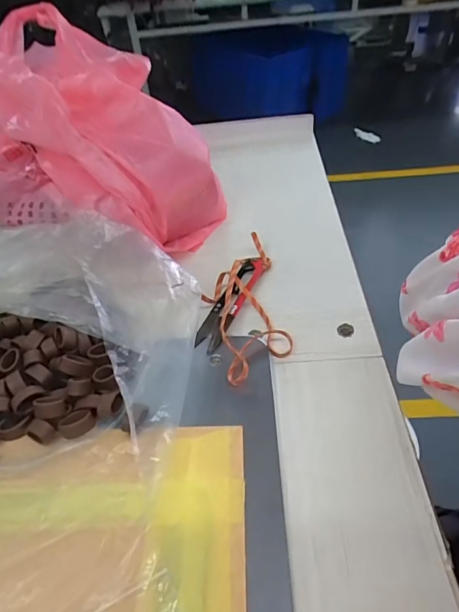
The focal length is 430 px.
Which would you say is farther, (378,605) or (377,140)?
(377,140)

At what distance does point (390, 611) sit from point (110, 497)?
0.504 ft

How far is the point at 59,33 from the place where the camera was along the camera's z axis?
0.422m

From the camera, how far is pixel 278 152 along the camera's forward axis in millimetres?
551

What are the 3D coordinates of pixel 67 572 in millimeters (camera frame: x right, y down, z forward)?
(-82, 136, 218)

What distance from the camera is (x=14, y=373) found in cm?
28.6

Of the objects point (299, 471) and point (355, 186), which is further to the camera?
point (355, 186)

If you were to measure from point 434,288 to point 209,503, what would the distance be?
16.5cm

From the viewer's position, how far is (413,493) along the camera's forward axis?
0.776 feet

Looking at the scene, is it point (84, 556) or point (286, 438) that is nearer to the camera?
point (84, 556)

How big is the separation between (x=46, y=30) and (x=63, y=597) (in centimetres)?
49.7

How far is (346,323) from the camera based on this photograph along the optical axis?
330 millimetres

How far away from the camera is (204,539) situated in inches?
8.78

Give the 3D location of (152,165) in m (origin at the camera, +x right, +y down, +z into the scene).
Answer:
(-0.066, -0.121, 0.370)

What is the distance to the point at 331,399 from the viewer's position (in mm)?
288

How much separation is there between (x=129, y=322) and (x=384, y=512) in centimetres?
20.8

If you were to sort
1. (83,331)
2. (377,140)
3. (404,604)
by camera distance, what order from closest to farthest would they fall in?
(404,604), (83,331), (377,140)

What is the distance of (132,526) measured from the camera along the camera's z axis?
23.0 centimetres

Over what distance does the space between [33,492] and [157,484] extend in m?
0.073

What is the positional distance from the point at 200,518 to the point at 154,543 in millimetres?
26

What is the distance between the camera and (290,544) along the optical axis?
0.740 feet

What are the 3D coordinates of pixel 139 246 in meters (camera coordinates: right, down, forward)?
(-0.073, -0.049, 0.350)

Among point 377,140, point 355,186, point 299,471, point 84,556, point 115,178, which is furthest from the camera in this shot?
point 377,140
